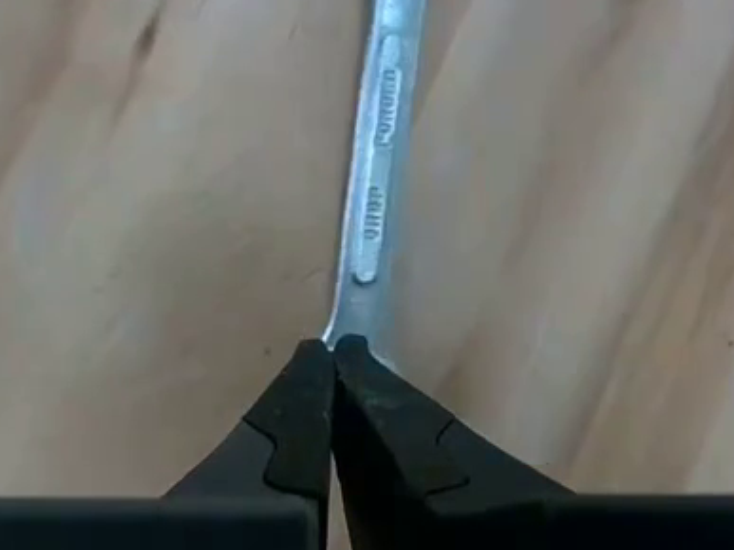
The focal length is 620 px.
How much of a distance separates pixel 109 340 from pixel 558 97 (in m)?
0.104

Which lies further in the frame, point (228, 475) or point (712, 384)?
point (712, 384)

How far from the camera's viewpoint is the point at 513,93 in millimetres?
132

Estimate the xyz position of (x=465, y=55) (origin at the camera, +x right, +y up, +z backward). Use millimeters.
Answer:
(20, 45, -129)

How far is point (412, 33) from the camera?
4.84 inches

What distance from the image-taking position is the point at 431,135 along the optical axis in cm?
12.7

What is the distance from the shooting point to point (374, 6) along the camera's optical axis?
0.398 feet

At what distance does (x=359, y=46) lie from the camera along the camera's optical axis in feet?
0.404

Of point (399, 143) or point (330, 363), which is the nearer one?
point (330, 363)

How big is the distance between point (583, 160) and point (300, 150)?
60 millimetres

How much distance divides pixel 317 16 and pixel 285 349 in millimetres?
66

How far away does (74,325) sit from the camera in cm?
10.9

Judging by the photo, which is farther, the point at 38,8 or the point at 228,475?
the point at 38,8

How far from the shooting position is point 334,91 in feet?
0.399

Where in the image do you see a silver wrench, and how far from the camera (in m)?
(378, 128), 0.122 m

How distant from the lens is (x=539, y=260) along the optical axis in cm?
13.4

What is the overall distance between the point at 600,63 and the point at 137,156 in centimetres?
9.8

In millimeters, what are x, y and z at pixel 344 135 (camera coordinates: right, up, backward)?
(-5, 28, -122)
